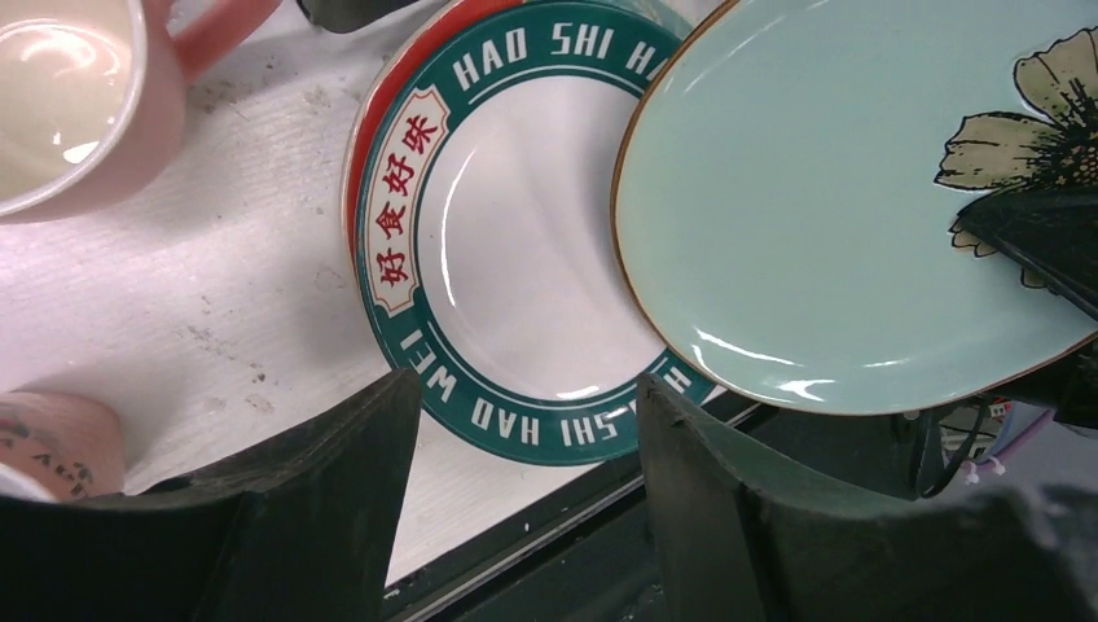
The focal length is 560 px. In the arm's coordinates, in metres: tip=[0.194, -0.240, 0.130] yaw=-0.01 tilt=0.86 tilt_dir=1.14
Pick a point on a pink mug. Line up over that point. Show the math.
Pink mug: pixel (97, 70)
Where the gripper would land: (439, 332)
Error right in the picture: about -0.115 m
Error up in the picture: about 0.097 m
Picture right, in the arm's axes = (cos(yaw), sin(yaw)) = (cos(-0.01), sin(-0.01)) = (1.000, -0.010)
Picture up, in the arm's axes = (-sin(yaw), cos(yaw)) = (0.010, 1.000)
Move = error right * picture right + error up * picture up = -0.115 * (1.000, -0.010) + 0.097 * (0.010, 1.000) = (-0.114, 0.098) m
New position = tip + move = (0.194, -0.240) + (-0.114, 0.098) = (0.080, -0.142) m
Length of the move = sqrt((-0.114)^2 + 0.098^2) = 0.150 m
Already lined up (within 0.02 m)? 0.150 >= 0.02, so no
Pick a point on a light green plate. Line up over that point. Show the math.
Light green plate: pixel (837, 115)
Where the gripper would land: (439, 332)
Error right in the picture: about 0.126 m
Error up in the picture: about 0.084 m
Picture right, in the arm's axes = (cos(yaw), sin(yaw)) = (cos(-0.01), sin(-0.01)) = (1.000, -0.010)
Picture up, in the arm's axes = (-sin(yaw), cos(yaw)) = (0.010, 1.000)
Move = error right * picture right + error up * picture up = 0.126 * (1.000, -0.010) + 0.084 * (0.010, 1.000) = (0.127, 0.083) m
New position = tip + move = (0.194, -0.240) + (0.127, 0.083) = (0.321, -0.157) m
Length of the move = sqrt(0.127^2 + 0.083^2) = 0.152 m
Already lined up (within 0.02 m)? 0.152 >= 0.02, so no
